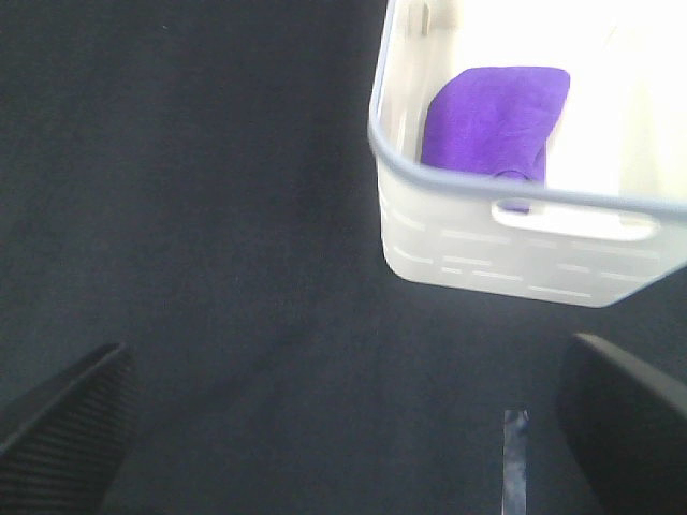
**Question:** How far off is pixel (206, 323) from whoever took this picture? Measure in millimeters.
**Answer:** 463

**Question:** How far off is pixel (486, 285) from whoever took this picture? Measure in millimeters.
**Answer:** 455

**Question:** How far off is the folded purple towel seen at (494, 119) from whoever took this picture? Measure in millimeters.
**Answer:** 508

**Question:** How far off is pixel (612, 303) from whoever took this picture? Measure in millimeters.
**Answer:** 469

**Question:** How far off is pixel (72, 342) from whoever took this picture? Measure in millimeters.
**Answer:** 454

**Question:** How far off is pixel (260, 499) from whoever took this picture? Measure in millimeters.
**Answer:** 406

